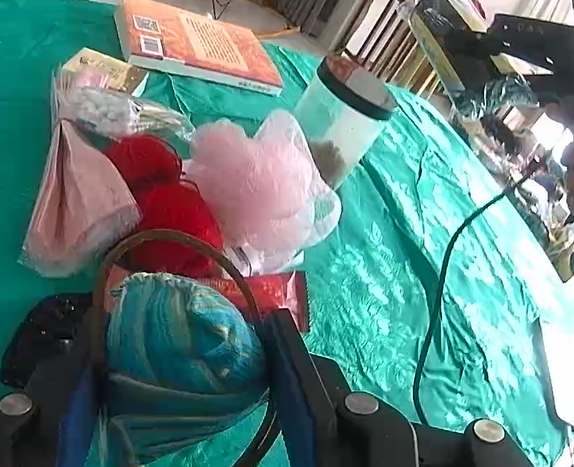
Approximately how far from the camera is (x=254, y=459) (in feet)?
0.408

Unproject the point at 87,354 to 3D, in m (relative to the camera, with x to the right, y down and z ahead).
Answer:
(-0.043, 0.028, 0.088)

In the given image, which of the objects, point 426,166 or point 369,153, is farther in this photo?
point 426,166

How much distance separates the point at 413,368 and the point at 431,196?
1.017ft

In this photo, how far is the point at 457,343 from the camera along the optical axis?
415 millimetres

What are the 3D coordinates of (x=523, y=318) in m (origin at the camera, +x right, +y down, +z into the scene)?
(0.330, 0.117, 0.532)

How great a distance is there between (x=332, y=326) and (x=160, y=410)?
0.254 metres

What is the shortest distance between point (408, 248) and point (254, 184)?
264 mm

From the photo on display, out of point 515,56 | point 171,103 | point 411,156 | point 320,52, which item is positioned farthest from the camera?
point 320,52

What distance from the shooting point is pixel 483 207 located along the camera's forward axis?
68.4 centimetres

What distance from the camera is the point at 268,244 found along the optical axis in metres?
0.292

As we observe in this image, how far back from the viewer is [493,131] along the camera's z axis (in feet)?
3.669

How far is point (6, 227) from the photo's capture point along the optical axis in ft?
0.788

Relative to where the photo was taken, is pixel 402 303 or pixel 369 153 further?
pixel 369 153

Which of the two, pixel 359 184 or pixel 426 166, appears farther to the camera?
pixel 426 166

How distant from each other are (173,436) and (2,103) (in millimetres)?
333

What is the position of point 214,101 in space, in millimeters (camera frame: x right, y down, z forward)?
(-77, -146, 470)

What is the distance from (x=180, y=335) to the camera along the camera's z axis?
99mm

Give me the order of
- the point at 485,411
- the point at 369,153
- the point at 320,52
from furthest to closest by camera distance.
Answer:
the point at 320,52, the point at 369,153, the point at 485,411

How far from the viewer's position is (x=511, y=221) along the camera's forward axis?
0.745 meters

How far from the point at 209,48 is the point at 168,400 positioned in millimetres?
497

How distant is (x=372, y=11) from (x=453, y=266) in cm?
231.0

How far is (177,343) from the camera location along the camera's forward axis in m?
0.098
